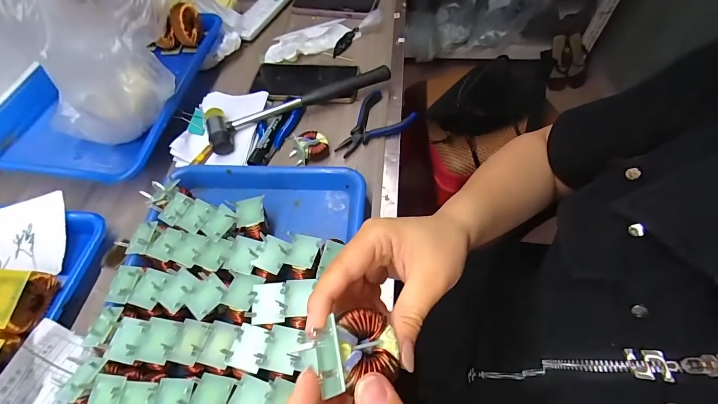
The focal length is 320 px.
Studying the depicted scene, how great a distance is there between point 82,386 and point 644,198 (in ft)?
1.400

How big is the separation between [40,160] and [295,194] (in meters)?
0.342

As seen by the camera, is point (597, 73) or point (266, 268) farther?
point (597, 73)

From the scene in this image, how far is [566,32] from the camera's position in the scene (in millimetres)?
1406

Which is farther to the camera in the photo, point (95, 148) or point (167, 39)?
point (167, 39)

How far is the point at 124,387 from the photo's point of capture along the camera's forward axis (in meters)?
0.266

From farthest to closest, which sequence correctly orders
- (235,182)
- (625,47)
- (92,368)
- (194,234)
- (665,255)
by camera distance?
(625,47) → (235,182) → (194,234) → (92,368) → (665,255)

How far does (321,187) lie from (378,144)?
0.335 ft

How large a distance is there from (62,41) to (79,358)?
0.291 m

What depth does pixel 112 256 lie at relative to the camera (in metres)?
0.360

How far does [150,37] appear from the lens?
381mm

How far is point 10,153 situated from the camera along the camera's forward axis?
1.366 ft

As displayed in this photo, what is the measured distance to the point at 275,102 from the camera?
0.492 metres

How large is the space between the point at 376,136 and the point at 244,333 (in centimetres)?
28.5

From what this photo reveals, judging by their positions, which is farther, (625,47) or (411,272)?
(625,47)

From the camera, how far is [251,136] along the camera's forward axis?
1.501ft

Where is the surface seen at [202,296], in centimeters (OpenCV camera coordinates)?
(-14.8, 8.9, 30.6)

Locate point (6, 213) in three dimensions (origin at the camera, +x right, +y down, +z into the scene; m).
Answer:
(-0.412, 0.014, 0.380)

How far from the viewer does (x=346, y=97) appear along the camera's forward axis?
1.552ft

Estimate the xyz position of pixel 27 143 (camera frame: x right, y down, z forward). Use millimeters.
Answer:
(-432, -76, 422)

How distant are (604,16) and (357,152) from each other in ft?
4.674

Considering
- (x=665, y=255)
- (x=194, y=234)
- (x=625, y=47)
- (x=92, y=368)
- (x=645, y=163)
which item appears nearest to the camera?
(x=665, y=255)

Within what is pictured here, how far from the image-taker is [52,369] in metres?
0.274
